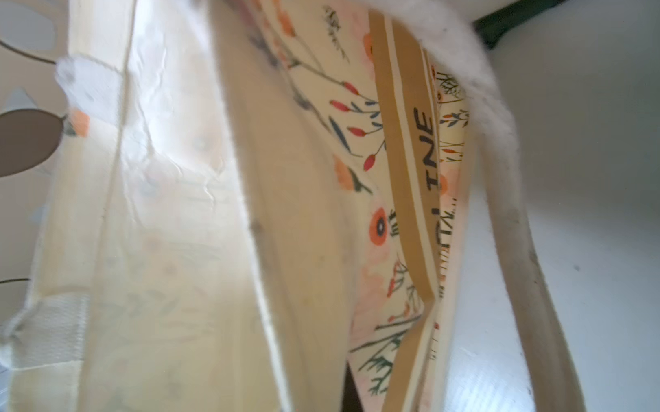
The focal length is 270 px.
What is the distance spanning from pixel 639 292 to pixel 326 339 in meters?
0.289

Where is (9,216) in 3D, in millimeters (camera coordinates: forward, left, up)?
(450, 547, -16)

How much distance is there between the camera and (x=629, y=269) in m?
0.234

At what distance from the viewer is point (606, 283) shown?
0.788 ft

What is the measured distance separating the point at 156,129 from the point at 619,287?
15.24 inches

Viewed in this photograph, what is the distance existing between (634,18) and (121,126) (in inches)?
17.68

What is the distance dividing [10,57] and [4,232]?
0.271 meters

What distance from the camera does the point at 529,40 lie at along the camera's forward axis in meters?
0.293

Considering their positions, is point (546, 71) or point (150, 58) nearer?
point (150, 58)

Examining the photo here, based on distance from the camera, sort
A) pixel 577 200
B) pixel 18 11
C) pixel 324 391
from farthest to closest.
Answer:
pixel 18 11
pixel 577 200
pixel 324 391

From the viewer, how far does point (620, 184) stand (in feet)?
0.797

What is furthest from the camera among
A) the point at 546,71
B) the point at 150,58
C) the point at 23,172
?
the point at 23,172

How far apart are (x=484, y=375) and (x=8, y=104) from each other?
2.356 ft

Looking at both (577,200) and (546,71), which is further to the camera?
(546,71)

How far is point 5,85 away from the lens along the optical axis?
0.387 meters

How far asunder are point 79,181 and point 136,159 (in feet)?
0.129

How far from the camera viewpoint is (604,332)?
237 mm

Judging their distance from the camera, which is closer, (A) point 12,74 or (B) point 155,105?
(B) point 155,105

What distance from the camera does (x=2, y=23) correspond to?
36.3 cm

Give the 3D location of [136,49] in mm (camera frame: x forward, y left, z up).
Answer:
(169, 125, 96)

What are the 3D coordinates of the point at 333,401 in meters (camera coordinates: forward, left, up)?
(0.066, -0.001, -0.043)

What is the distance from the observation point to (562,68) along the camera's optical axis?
10.81 inches

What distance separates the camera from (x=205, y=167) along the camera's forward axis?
0.715 ft
